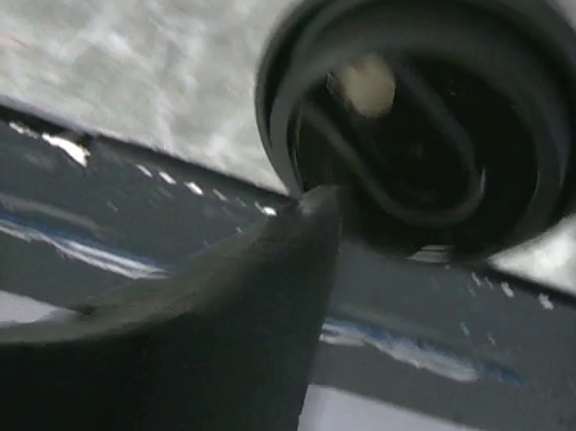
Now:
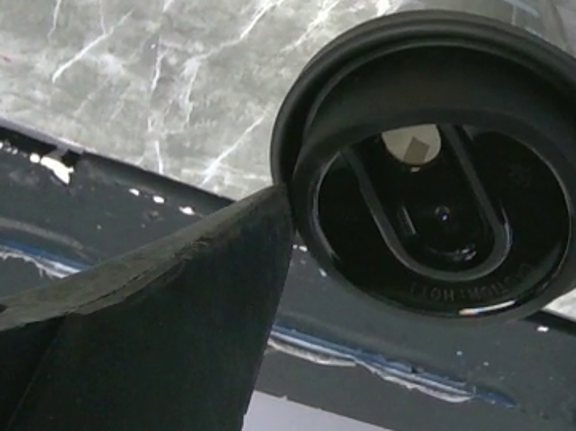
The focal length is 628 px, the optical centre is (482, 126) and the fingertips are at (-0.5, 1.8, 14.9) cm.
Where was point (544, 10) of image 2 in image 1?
out of view
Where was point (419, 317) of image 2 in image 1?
[404, 267]
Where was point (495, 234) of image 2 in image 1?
[469, 176]
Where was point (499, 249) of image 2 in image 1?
[473, 192]
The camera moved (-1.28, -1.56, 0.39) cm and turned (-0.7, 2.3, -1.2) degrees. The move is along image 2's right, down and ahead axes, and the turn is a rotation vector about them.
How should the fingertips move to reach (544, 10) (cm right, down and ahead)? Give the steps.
Match in image 1: out of view, so can't triangulate
Depth by eye ≈ 20.6 cm
Right of the camera = (x - centre x) · depth / focal length = (544 - 482) · 20.6 / 628 = 2.0 cm
Down from the camera = (y - centre y) · depth / focal length = (10 - 126) · 20.6 / 628 = -3.8 cm
From the fingertips = (right, down, depth) - fingertips = (2.0, -3.8, 20.6) - (-0.5, 1.8, 14.9) = (2.5, -5.6, 5.7) cm
Between the fingers? no
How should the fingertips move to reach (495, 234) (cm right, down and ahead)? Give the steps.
Match in image 1: (469, 176)
Lens distortion: small
Corrected for the turn = (469, 176) rotated by (0.7, -2.3, 1.2) degrees = (443, 168)
Parallax in y = 168 - 234 = -66 px
Pixels from centre = 168 - 126 = 42 px
Depth = (focal length · move down - pixels from centre · move ahead) / parallax = (628 · (-1.56) - 42 · 0.39) / (-66) = (-979.68 - 16.38) / (-66) = -996.06 / (-66) = 15.1 cm
Right of the camera = (x - centre x) · depth / focal length = (495 - 482) · 15.1 / 628 = 0.3 cm
Down from the camera = (y - centre y) · depth / focal length = (234 - 126) · 15.1 / 628 = 2.6 cm
From the fingertips = (right, down, depth) - fingertips = (0.3, 2.6, 15.1) - (-0.5, 1.8, 14.9) = (0.8, 0.8, 0.2) cm
Between the fingers? yes
